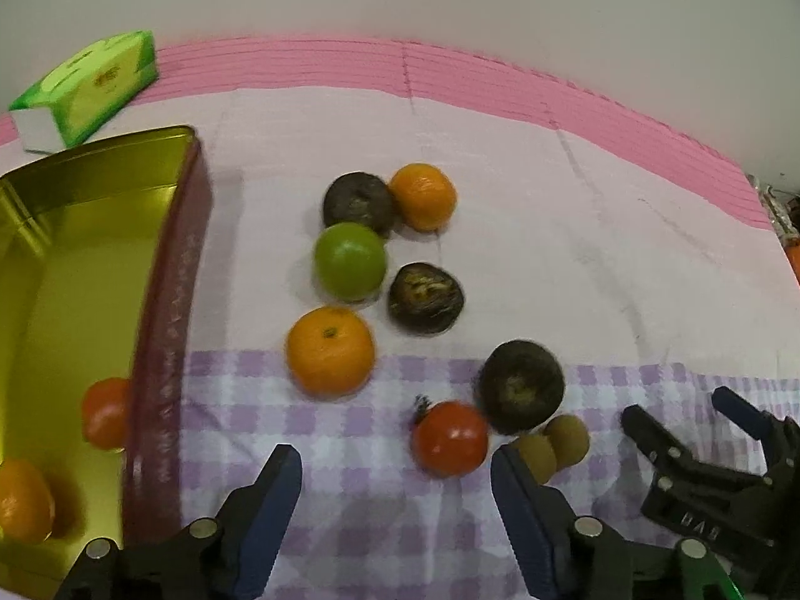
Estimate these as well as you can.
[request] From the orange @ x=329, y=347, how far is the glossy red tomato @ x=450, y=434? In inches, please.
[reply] 2.3 in
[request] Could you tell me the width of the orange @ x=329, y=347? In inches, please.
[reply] 1.5 in
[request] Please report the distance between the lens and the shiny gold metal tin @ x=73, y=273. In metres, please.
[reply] 0.166 m
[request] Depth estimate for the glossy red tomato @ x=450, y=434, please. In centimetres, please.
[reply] 14.7 cm
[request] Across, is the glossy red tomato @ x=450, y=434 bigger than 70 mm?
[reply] No
